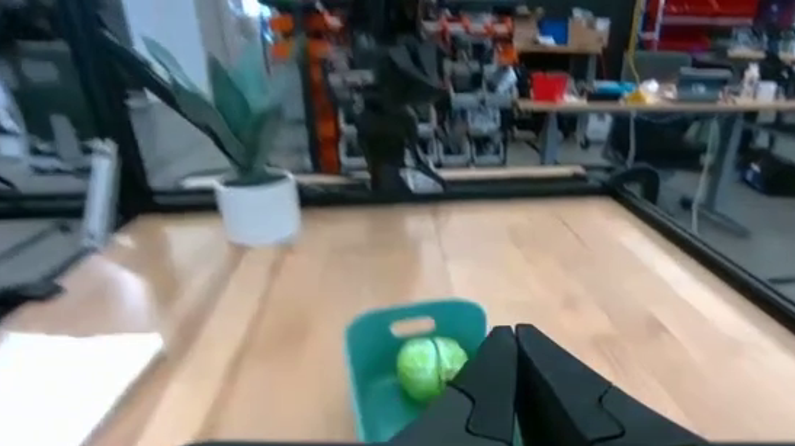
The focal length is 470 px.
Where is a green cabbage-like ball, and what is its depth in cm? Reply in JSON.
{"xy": [432, 356], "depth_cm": 33.5}
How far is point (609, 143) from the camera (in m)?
3.17
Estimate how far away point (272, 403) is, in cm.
34.6
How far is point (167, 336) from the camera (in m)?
0.42
